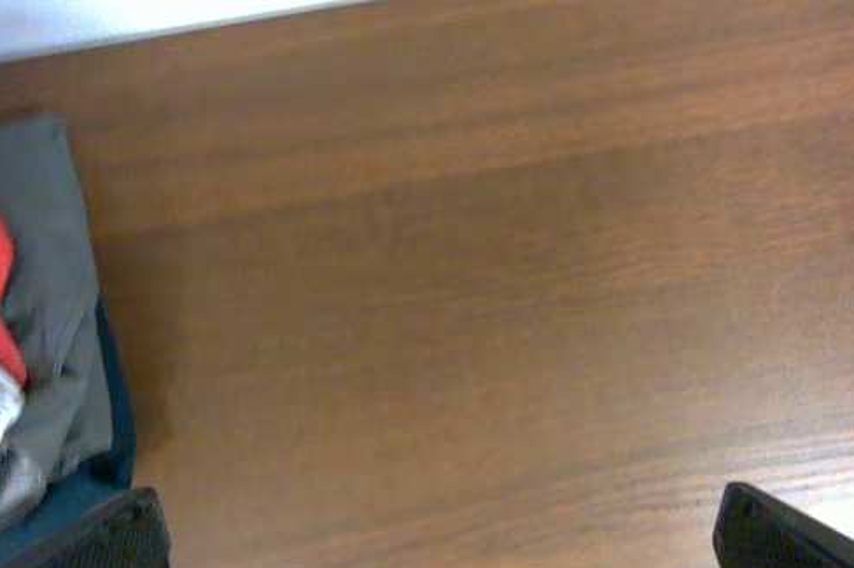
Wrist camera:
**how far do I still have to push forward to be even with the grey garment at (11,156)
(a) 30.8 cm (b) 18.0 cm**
(a) 30.8 cm

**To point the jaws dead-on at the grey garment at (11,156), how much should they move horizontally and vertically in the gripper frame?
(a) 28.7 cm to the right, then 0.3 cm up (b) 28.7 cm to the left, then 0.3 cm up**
(b) 28.7 cm to the left, then 0.3 cm up

